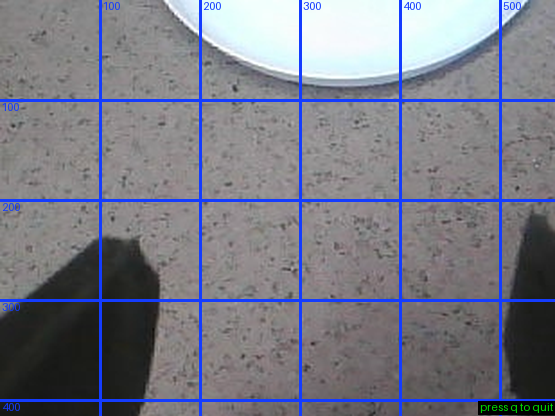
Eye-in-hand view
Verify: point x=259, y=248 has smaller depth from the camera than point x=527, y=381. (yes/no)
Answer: No
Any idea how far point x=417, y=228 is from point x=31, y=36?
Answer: Roughly 188 mm
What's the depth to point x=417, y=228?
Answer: Roughly 328 mm
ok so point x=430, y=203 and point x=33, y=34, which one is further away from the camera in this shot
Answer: Point x=33, y=34
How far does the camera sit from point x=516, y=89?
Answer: Roughly 350 mm
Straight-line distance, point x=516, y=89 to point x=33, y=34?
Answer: Roughly 208 mm
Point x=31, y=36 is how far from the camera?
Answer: Roughly 384 mm
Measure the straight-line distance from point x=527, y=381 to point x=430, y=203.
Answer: Roughly 220 mm
